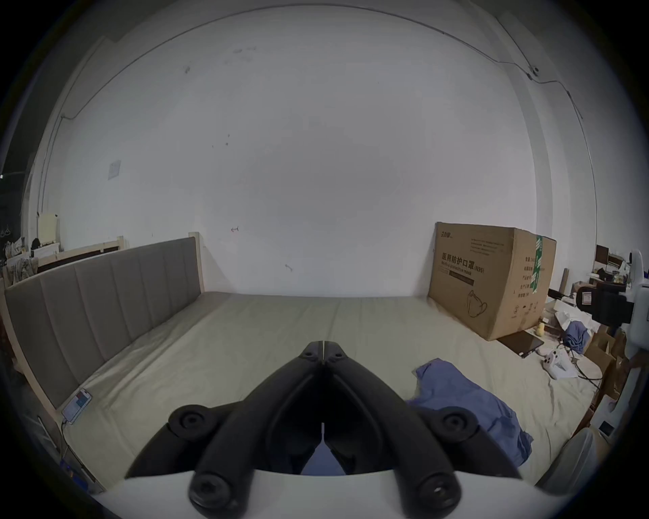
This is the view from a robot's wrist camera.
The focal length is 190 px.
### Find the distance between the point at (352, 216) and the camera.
42.1 in

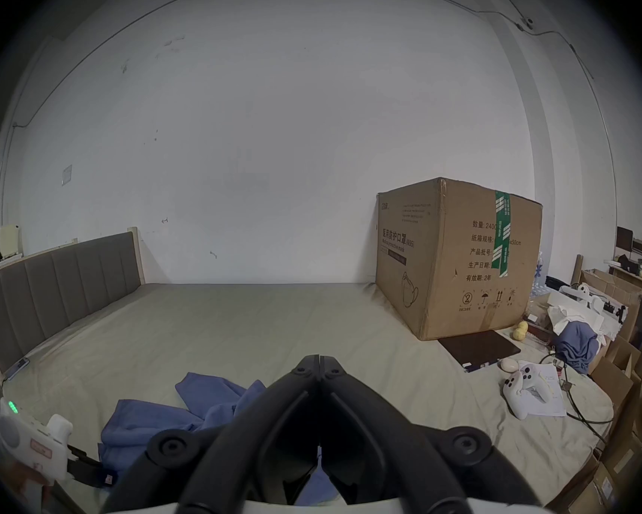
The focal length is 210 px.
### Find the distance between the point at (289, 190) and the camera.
42.1 in

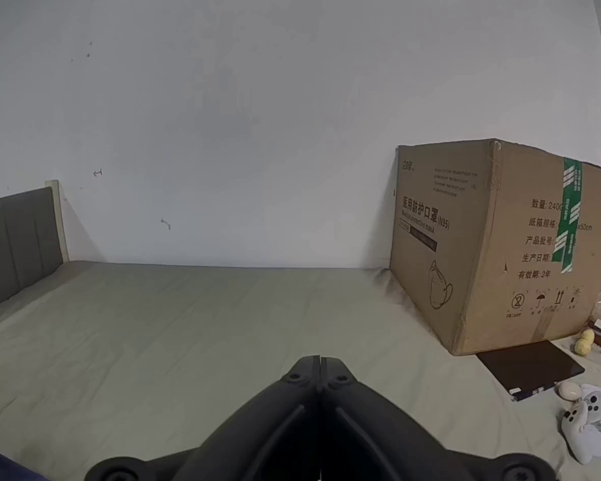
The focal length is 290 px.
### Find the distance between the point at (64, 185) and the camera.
41.4 in

